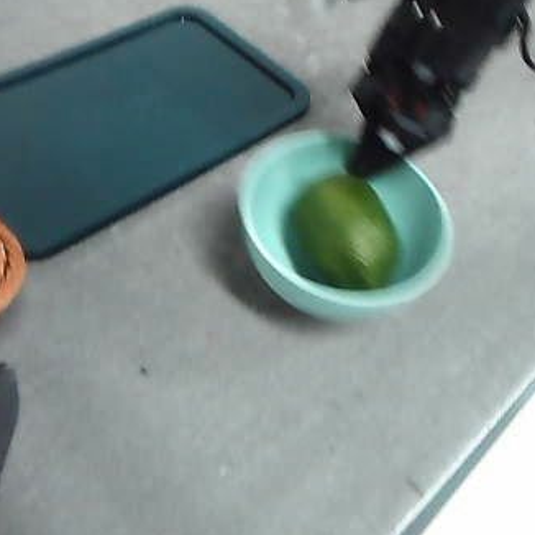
If the camera pans right, does the bowl at (416,283) leave the frame earlier or later than whatever is at the centre right now?
Options: later | earlier

later

If the photo were rotated 360 degrees, which side would the bowl at (416,283) end up on, left or right?
Options: right | left

right

